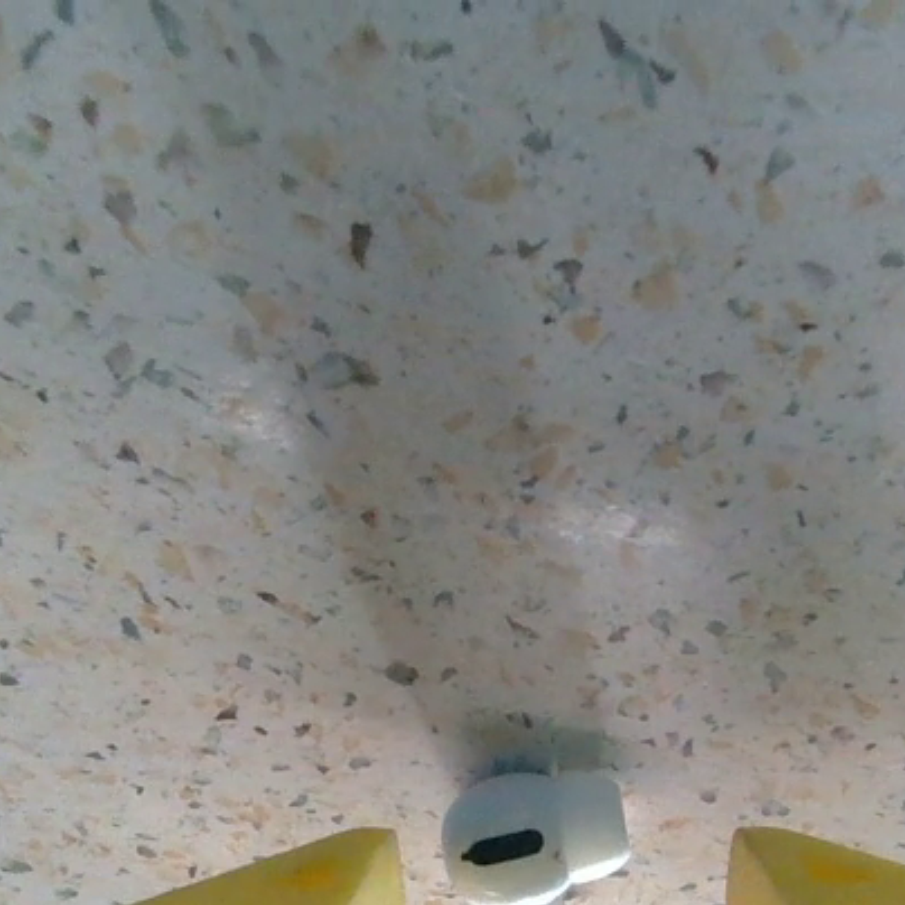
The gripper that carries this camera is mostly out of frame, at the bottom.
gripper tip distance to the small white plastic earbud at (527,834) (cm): 0.6
